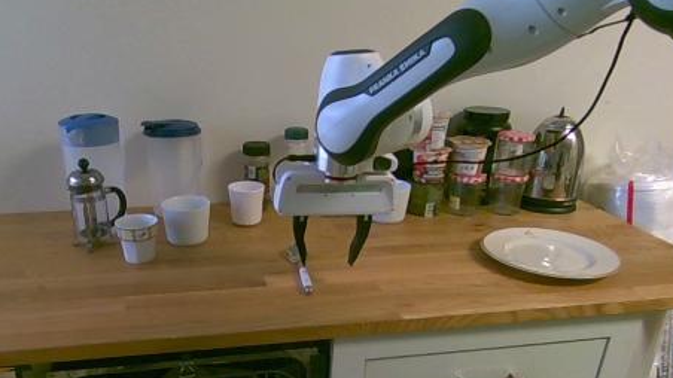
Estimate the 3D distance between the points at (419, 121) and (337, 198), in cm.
19.4
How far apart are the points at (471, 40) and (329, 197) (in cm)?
36.0
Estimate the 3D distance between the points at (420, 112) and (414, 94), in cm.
12.4
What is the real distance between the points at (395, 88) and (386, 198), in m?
0.286
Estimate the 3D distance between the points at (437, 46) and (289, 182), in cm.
32.9
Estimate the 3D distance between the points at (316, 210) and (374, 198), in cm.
9.6
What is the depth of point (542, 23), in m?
0.613
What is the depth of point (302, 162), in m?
0.931
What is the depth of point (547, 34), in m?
0.621
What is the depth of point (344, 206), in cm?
96.2
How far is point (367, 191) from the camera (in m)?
0.958
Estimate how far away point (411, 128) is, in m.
0.802
